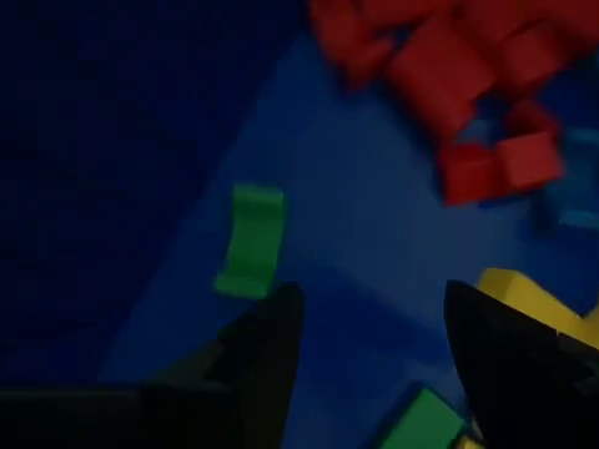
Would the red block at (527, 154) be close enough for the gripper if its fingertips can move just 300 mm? yes
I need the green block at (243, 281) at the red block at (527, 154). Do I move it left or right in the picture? right
